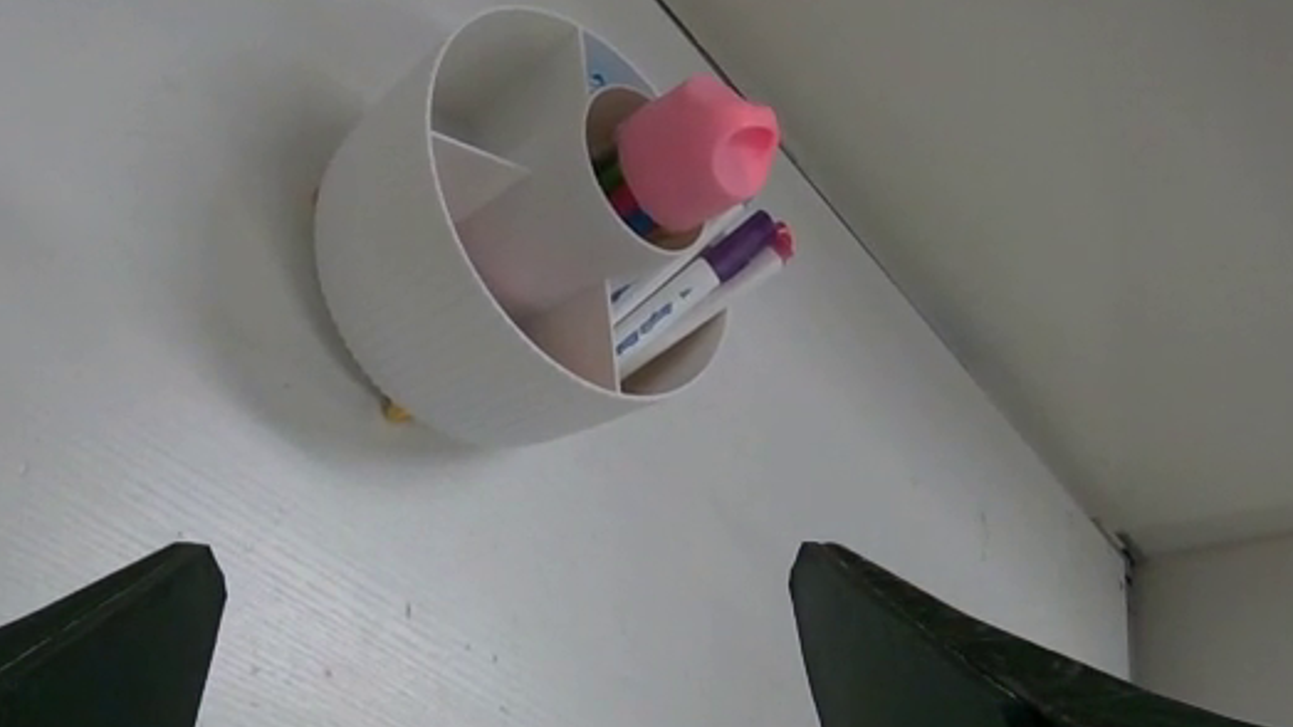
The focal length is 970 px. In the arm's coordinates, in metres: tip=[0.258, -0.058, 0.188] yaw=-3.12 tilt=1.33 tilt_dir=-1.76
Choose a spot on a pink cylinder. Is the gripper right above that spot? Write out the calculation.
Pink cylinder: at (698, 147)
Going straight down, the gripper lands at: (104, 686)
Error right in the picture ≈ 0.102 m
Error up in the picture ≈ 0.152 m
Picture right, in the arm's axes = (cos(yaw), sin(yaw)) = (cos(-3.12), sin(-3.12)) = (-1.000, -0.022)
Picture up, in the arm's axes = (-sin(yaw), cos(yaw)) = (0.022, -1.000)
Move = error right * picture right + error up * picture up = 0.102 * (-1.000, -0.022) + 0.152 * (0.022, -1.000) = (-0.099, -0.154) m
Target = tip + move = (0.258, -0.058) + (-0.099, -0.154) = (0.159, -0.212) m
Distance to move = sqrt((-0.099)^2 + (-0.154)^2) = 0.183 m
Lined up (within 0.02 m)? 0.183 >= 0.02, so no
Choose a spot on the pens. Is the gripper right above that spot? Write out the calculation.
Pens: at (698, 288)
Going straight down, the gripper lands at: (104, 686)
Error right in the picture ≈ 0.163 m
Error up in the picture ≈ 0.151 m
Picture right, in the arm's axes = (cos(yaw), sin(yaw)) = (cos(-3.12), sin(-3.12)) = (-1.000, -0.022)
Picture up, in the arm's axes = (-sin(yaw), cos(yaw)) = (0.022, -1.000)
Move = error right * picture right + error up * picture up = 0.163 * (-1.000, -0.022) + 0.151 * (0.022, -1.000) = (-0.160, -0.155) m
Target = tip + move = (0.258, -0.058) + (-0.160, -0.155) = (0.098, -0.213) m
Distance to move = sqrt((-0.160)^2 + (-0.155)^2) = 0.223 m
Lined up (within 0.02 m)? 0.223 >= 0.02, so no
